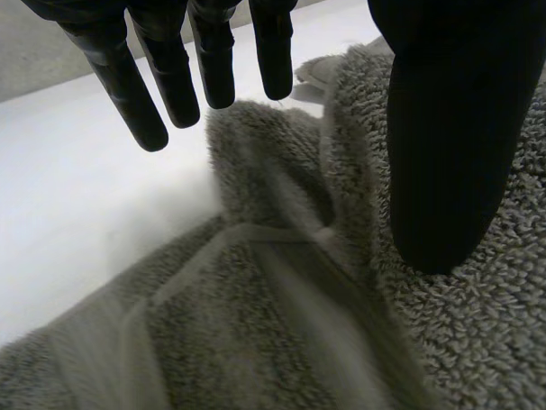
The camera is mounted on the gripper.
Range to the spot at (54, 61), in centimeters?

58.3 centimeters

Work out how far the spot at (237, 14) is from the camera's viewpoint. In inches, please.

27.8 inches

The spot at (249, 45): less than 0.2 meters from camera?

No

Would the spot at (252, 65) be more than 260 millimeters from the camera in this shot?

Yes

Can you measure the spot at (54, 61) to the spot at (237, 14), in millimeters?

346 millimeters

